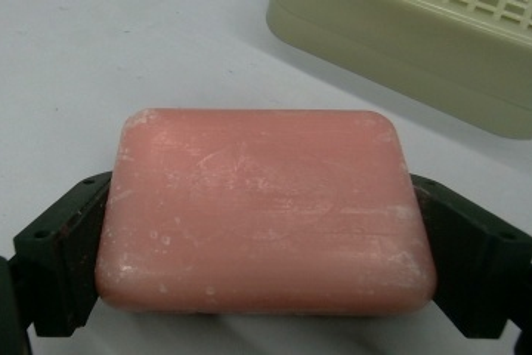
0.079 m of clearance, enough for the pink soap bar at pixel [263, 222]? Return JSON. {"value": true}
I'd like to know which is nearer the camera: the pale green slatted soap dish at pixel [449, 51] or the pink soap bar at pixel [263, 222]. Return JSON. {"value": "pink soap bar"}
